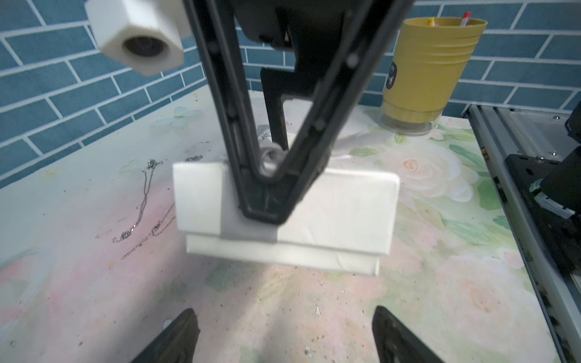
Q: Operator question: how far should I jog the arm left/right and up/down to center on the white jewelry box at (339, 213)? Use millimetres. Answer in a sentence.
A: The end effector points straight at the white jewelry box at (339, 213) after shifting 18 millimetres to the right and 52 millimetres up.
